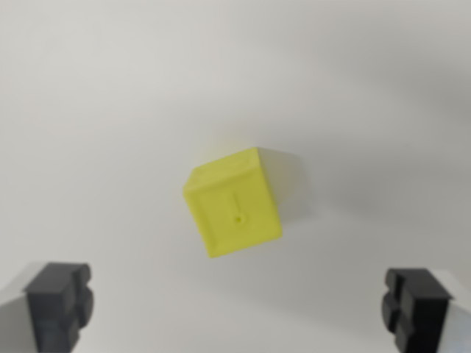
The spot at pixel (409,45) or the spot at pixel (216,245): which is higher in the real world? spot at pixel (216,245)
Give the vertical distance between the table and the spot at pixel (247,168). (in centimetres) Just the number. 4.8
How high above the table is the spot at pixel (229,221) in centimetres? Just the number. 5.1
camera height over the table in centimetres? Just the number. 28.0
